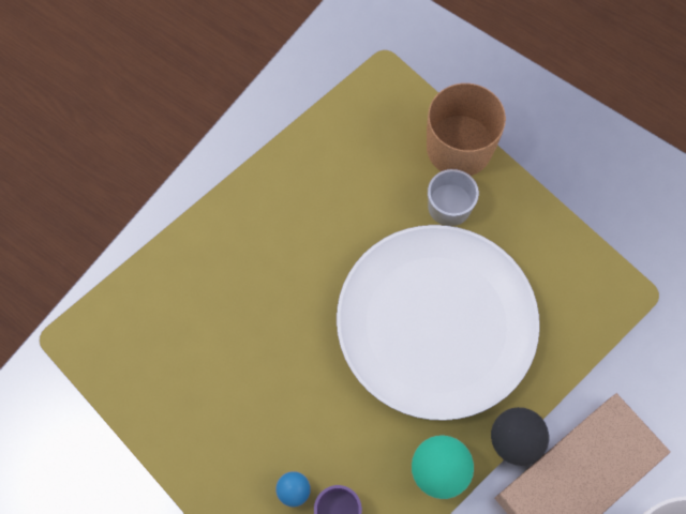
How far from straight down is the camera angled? 20 deg
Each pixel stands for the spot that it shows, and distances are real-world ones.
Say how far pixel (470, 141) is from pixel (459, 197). 0.05m
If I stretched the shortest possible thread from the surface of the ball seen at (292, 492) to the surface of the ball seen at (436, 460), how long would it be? 0.08m
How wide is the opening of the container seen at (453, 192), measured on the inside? 0.04m
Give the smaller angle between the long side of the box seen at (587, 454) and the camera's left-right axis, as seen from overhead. 39 deg
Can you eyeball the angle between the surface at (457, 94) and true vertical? 2 deg
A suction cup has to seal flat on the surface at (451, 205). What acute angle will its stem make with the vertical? 0 deg
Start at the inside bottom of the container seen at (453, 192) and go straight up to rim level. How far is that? 0.02m
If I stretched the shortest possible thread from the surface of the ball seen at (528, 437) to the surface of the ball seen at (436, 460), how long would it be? 0.02m
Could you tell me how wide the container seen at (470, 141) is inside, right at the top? 0.06m
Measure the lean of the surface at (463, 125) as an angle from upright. 90 deg
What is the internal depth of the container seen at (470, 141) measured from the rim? 0.05m
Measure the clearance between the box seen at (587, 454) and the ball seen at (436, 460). 0.02m
